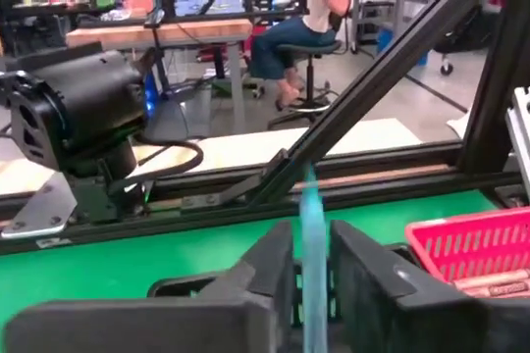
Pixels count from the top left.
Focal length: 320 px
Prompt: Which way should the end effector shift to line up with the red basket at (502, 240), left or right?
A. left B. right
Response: B

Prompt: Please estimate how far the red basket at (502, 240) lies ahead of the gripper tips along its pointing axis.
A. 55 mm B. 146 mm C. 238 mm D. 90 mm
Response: D

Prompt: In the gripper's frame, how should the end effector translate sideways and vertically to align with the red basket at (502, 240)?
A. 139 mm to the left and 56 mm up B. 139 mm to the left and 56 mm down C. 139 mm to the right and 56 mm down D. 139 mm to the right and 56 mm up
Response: C

